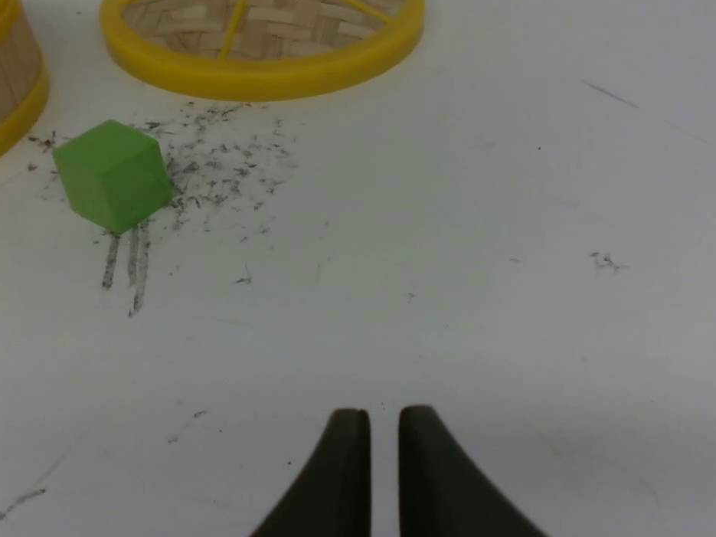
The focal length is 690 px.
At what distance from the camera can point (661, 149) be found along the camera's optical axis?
0.384 metres

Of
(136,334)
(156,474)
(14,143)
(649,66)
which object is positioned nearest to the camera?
(156,474)

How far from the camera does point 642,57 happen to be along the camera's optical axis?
0.462 metres

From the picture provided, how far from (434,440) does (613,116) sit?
0.358 metres

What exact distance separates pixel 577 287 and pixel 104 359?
0.202 metres

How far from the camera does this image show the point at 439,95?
0.428 metres

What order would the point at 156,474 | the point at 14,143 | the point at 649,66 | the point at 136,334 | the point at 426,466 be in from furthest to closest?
the point at 649,66, the point at 14,143, the point at 136,334, the point at 156,474, the point at 426,466

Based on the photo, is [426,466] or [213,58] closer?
[426,466]

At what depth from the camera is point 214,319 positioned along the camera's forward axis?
295mm

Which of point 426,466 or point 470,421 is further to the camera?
point 470,421

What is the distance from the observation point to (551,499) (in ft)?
0.765

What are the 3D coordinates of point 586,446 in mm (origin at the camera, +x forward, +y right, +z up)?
(249, 82, -64)

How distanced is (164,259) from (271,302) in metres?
0.059

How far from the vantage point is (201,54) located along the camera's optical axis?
427 millimetres

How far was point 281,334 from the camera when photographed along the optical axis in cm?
28.8

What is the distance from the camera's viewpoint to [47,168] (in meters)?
0.374

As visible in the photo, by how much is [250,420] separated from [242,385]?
0.055 feet

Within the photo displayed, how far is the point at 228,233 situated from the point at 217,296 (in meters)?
0.043

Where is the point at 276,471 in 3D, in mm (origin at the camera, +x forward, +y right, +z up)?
(241, -28, -71)

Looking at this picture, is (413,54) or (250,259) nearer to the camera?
(250,259)

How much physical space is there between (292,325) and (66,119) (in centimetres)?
21.7

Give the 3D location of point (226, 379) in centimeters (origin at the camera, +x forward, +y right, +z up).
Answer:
(27.1, -5.2, -4.4)

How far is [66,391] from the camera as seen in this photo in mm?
267
